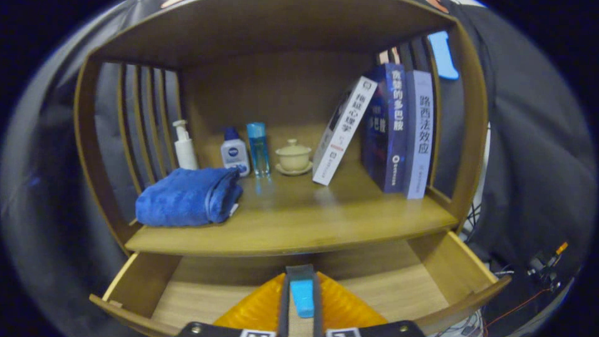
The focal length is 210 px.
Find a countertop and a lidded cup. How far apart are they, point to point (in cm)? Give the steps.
Countertop: at (304, 222), depth ≈ 28.2 cm
Lidded cup: at (293, 156), depth ≈ 42.6 cm
Difference across the image ≈ 14.2 cm
Depth difference = 42.6 − 28.2 = 14.4 cm
Straight-line distance = √(difference across the image² + depth difference²) = √(14.2² + 14.4²) = 20.2 cm
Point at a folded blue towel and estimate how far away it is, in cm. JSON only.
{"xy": [188, 197], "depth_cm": 26.6}
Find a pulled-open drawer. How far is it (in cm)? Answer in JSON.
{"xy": [455, 265], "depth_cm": 22.0}
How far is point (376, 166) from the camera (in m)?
0.384
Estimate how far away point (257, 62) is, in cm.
39.8
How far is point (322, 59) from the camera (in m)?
0.408
